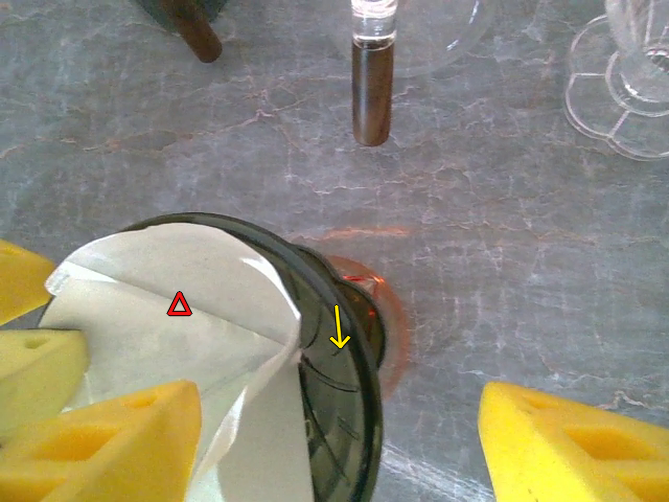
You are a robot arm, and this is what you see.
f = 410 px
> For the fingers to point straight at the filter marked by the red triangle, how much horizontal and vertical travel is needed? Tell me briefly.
The offset is 4.3 cm to the left and 1.1 cm up.
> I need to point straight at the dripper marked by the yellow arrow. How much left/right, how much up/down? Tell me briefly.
That's 0.0 cm to the left and 0.9 cm up.
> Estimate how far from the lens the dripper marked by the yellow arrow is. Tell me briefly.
Around 9.7 cm.
